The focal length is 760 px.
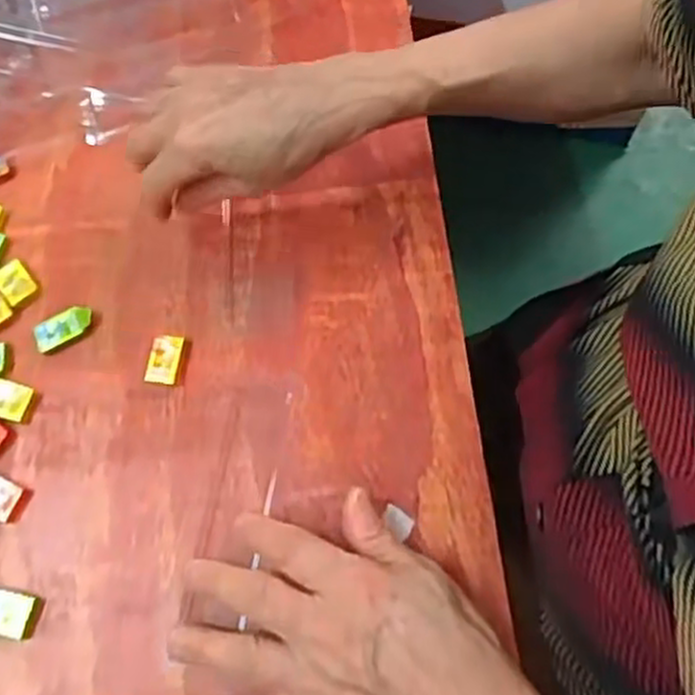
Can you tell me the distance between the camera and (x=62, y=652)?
1.307ft

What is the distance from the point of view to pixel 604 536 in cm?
40.7

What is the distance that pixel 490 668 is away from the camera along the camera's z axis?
0.347 metres

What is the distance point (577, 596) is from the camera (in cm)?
42.0

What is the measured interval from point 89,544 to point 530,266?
86.9 centimetres

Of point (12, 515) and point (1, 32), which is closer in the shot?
point (12, 515)

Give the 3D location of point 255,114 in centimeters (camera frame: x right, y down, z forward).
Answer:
(-4.5, -11.5, 35.5)

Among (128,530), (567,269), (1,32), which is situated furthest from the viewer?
(567,269)

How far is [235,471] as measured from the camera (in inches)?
16.44

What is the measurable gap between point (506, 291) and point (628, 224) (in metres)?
0.206

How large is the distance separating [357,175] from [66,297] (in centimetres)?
18.2

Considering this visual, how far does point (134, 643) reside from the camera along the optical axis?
15.63 inches

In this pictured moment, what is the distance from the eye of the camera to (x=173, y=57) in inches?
19.05

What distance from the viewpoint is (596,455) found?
41.6 centimetres

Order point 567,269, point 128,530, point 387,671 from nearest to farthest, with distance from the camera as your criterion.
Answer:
point 387,671, point 128,530, point 567,269

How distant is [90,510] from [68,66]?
269 millimetres

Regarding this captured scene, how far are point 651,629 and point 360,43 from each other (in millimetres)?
368

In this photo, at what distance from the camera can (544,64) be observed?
37.9cm

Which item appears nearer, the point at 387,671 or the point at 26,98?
the point at 387,671

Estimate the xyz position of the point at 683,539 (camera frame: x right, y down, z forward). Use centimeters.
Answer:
(12.9, 6.7, 32.1)

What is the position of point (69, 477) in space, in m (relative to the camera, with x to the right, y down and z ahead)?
(-0.142, 0.059, 0.421)

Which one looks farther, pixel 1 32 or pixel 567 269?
pixel 567 269

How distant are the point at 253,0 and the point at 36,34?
14.6cm
